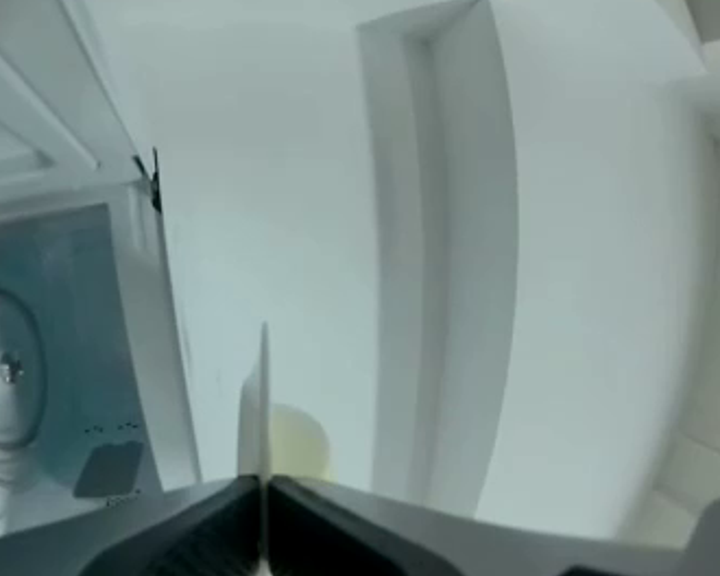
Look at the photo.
[request] Could you figure out which of the spot at pixel x=160, y=376 and the spot at pixel x=409, y=526 is farther away?
[reply] The spot at pixel x=160, y=376.
[request] So how far is the spot at pixel x=409, y=526 from the spot at pixel x=164, y=151? Use m.
[reply] 0.504 m.
[request] What's the range from the camera to the spot at pixel x=164, y=151? Use m.
[reply] 0.397 m.
